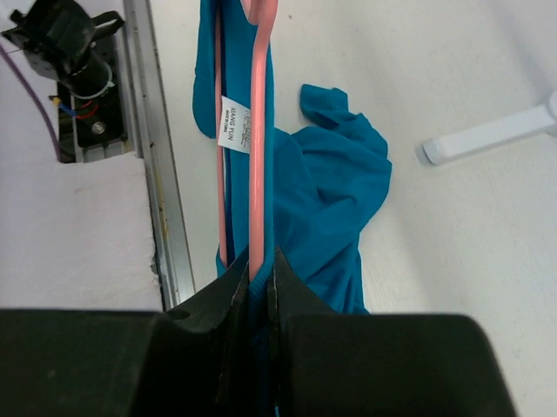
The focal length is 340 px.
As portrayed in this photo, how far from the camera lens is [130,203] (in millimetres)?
451

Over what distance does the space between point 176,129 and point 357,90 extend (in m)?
0.26

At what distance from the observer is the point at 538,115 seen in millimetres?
415

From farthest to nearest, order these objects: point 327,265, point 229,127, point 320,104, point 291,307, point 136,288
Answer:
point 320,104
point 136,288
point 327,265
point 229,127
point 291,307

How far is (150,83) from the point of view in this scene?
0.51m

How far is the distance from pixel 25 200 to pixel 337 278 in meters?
0.44

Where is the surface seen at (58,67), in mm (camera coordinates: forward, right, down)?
(403, -263, -175)

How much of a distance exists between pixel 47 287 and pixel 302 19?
0.52 metres

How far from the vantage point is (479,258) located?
15.57 inches

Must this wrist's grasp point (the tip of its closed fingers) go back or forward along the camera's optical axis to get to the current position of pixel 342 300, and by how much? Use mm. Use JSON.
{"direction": "forward", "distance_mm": 225}

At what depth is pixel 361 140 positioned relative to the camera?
42.1cm

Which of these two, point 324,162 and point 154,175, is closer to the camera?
point 324,162

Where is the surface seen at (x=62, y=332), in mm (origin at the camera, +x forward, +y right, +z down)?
(34, -22, 12)

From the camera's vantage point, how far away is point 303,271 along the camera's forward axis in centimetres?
37.4

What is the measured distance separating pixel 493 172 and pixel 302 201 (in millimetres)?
246

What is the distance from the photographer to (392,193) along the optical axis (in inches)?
16.76

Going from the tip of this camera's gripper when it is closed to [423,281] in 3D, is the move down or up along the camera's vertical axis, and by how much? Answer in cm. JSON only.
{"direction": "down", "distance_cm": 6.3}

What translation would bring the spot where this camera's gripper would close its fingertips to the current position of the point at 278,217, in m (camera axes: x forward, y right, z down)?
(0.238, 0.005, -0.012)

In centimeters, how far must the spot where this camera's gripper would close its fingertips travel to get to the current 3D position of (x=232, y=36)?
11.0

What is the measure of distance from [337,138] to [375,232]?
12.4 centimetres

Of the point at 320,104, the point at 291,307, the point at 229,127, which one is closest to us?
the point at 291,307

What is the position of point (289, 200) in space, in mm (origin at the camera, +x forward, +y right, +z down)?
(396, 12, -16)

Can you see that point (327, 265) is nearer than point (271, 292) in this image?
No

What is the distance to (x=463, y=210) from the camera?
41.2 centimetres

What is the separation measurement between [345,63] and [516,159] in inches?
10.08

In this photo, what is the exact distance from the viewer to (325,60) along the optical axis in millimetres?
486

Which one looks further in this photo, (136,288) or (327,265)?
(136,288)
